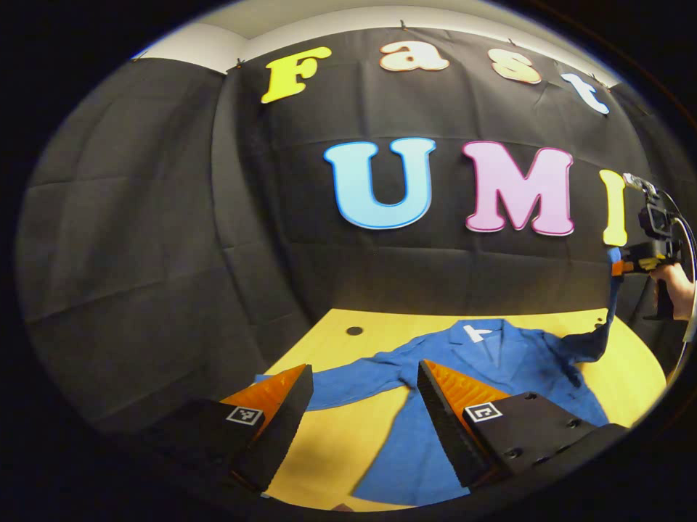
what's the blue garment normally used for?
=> Wearing on the upper body.
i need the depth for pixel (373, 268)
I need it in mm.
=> 791 millimeters
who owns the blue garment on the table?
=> Can't tell from the photo.
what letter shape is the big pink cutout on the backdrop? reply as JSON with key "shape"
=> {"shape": "letter M"}
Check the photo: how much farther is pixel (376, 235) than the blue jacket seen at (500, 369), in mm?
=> 339 millimeters
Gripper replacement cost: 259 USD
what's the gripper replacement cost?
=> 259 USD
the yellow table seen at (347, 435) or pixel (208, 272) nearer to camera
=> The yellow table seen at (347, 435)
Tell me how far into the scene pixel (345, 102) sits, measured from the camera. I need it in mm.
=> 603 millimeters
